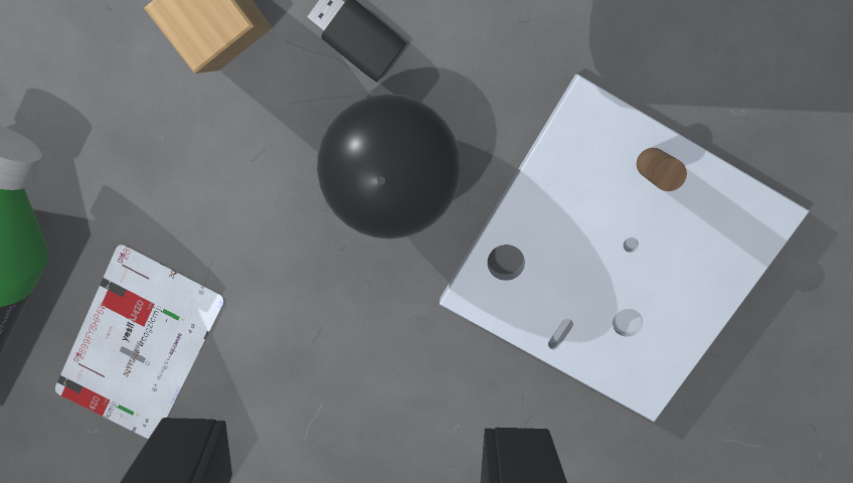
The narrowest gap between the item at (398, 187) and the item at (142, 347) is 0.079 metres.
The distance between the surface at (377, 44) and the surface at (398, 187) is 0.068 metres.
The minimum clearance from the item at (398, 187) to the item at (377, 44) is 0.010 metres.
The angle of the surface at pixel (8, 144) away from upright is 0 degrees.
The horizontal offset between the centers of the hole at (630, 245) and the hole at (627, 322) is 0.035 metres.
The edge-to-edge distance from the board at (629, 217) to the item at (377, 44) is 0.067 metres.
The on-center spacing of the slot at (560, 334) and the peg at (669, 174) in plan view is 0.084 metres.
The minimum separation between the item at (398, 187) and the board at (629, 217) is 0.024 metres.
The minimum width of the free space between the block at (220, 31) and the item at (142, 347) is 0.091 metres.
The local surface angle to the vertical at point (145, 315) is 90 degrees.
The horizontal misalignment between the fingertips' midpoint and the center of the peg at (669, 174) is 0.093 metres.
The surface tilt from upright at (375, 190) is 81 degrees.
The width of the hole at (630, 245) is 0.007 metres.
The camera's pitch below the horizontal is 74 degrees.
